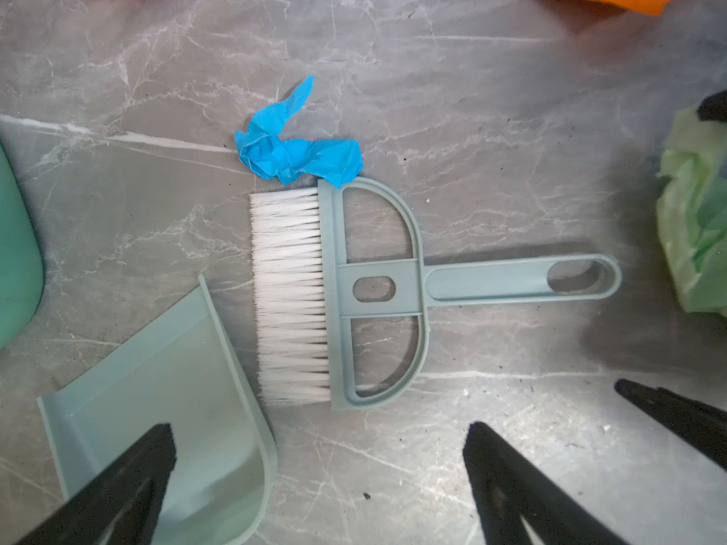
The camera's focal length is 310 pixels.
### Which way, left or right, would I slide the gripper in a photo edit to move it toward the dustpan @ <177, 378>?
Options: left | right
left

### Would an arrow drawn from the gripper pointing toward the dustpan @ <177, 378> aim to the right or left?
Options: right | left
left

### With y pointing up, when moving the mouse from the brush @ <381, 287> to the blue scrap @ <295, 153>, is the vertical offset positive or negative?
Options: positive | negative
positive

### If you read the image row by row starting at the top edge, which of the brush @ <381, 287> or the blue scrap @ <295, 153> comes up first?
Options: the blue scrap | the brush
the blue scrap

